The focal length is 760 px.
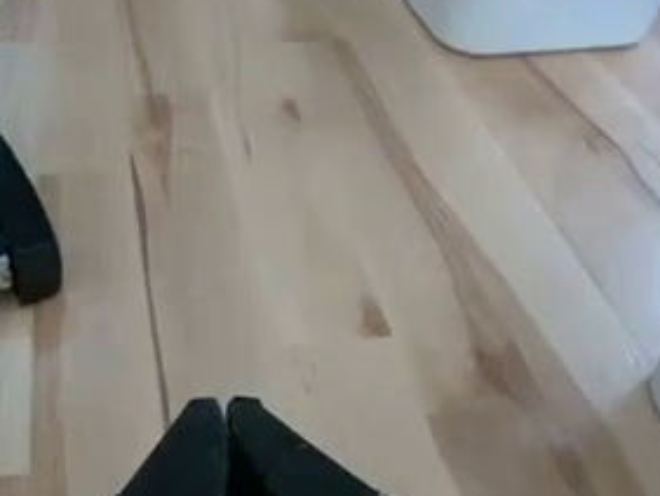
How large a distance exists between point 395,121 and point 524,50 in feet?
0.348

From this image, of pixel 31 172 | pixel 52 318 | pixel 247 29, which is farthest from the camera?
pixel 247 29

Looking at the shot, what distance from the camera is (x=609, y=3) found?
45.6 cm

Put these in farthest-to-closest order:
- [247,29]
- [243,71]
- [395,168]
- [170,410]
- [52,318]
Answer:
[247,29]
[243,71]
[395,168]
[52,318]
[170,410]

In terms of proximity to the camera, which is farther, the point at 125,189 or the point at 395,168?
the point at 395,168

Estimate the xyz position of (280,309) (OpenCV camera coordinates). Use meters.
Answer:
(-0.019, 0.023, 0.293)

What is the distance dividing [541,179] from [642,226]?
0.046m

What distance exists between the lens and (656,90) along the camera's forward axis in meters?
0.451

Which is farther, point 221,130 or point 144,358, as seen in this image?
point 221,130

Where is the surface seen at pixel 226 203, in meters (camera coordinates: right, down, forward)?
(-0.046, -0.019, 0.335)

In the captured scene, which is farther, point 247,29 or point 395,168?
point 247,29

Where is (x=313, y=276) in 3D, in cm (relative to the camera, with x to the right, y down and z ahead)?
(-0.8, 1.1, 30.9)

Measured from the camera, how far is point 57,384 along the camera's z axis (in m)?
0.249

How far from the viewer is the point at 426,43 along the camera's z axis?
46.4 centimetres

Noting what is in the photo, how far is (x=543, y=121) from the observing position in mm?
416

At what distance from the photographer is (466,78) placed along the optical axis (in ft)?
1.441

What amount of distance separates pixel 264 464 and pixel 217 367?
0.615 feet

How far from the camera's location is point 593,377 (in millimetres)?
290

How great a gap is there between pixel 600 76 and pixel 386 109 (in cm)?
12.5

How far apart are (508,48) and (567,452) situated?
0.263m

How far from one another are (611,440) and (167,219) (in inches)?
7.24

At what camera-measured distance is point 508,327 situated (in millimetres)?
303

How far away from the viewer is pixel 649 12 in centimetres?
47.1
